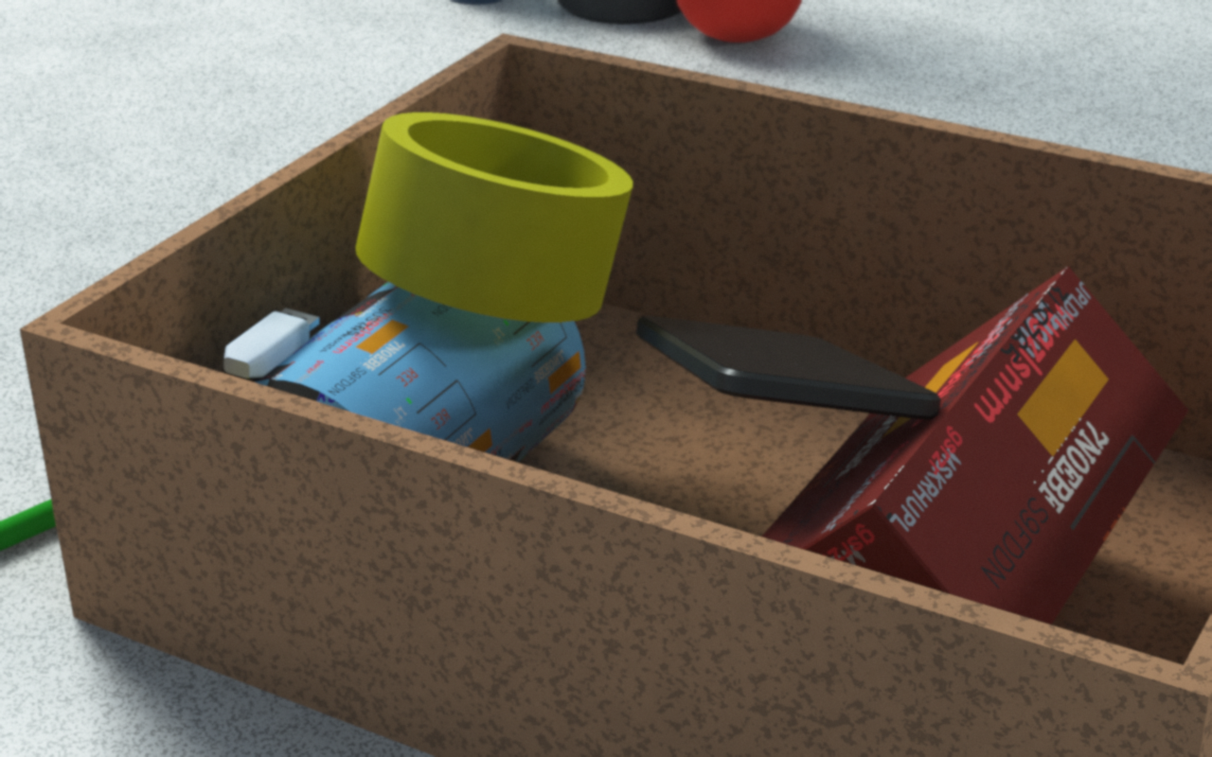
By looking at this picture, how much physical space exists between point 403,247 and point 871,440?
0.178 m

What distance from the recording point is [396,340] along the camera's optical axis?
75.5 centimetres

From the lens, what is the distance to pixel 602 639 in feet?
2.054

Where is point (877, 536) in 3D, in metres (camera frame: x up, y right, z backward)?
(-0.046, 0.079, -0.615)

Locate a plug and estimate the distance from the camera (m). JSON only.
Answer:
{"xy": [268, 343], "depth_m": 0.742}

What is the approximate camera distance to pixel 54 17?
1.286 m

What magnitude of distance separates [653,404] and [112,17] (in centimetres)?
57.0

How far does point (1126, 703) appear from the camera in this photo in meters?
0.539

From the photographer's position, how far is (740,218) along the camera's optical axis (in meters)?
0.891

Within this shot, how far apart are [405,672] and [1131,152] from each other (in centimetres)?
56.8

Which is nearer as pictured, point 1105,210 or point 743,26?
point 1105,210

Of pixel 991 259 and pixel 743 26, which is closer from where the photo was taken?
pixel 991 259

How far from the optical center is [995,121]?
112.3 centimetres

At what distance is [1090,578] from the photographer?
2.507 ft

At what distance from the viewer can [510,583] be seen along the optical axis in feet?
2.085

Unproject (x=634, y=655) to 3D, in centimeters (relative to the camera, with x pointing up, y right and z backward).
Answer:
(-8.2, 0.9, -62.2)

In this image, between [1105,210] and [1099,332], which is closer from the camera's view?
[1099,332]

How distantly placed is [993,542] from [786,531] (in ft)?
0.247
